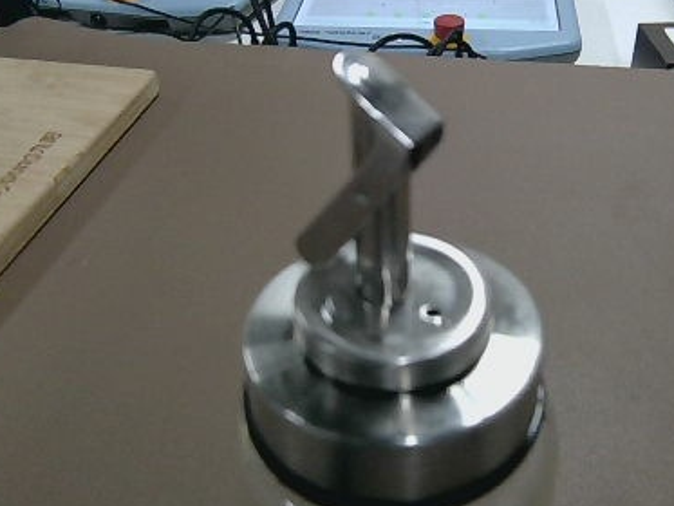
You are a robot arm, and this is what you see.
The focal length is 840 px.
### closer to camera: the spot at pixel (264, 244) or the spot at pixel (102, 467)? Return JSON.
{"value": "spot at pixel (102, 467)"}

### Which is the closer of the two, the spot at pixel (438, 159) or the spot at pixel (617, 476)? Return JSON.
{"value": "spot at pixel (617, 476)"}

### So how far away from us is the spot at pixel (266, 179) in this picture (cm)? No need to be exact. Return JSON.
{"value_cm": 46}

### Compute the depth of the spot at pixel (279, 140) in camera coordinates. (Unit: cm) No need to be exact. Return JSON.
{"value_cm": 49}

### how about the spot at pixel (29, 309), is it farther than 60 centimeters from the camera
Return JSON.
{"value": false}

### Judging from the image, how far is the spot at pixel (438, 159) from the spot at pixel (266, 179) (cm)? No need to be exact. Return JSON.
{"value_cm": 10}

